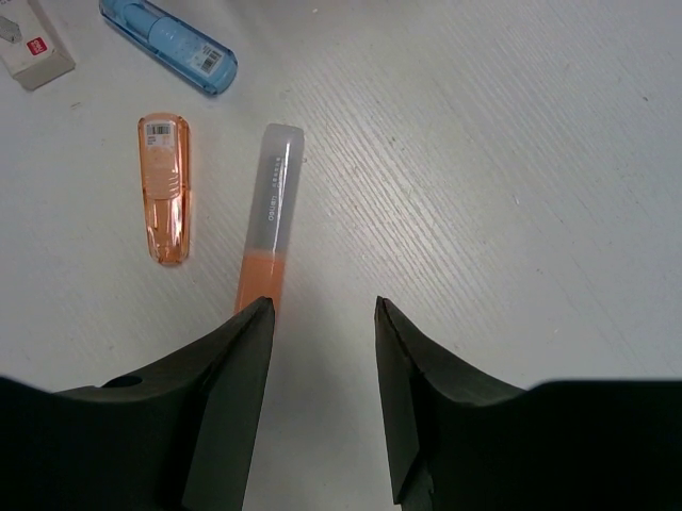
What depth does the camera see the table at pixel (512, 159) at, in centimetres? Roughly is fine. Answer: Around 25 cm.
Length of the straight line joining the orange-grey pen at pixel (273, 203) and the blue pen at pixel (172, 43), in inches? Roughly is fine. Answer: Around 4 in.
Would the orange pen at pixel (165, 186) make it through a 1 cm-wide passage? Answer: No.
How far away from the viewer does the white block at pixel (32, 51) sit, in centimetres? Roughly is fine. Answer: Around 23 cm.
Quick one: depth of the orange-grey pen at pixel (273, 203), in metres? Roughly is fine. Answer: Around 0.23 m.
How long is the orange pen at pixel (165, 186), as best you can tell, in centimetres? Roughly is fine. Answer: Around 9 cm.
